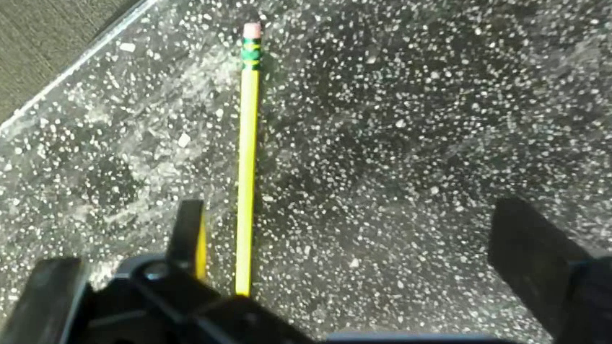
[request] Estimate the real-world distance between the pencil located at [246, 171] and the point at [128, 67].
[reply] around 71 millimeters
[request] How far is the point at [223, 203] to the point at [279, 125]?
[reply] around 48 millimeters
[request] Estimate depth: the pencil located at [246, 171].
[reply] around 248 millimeters
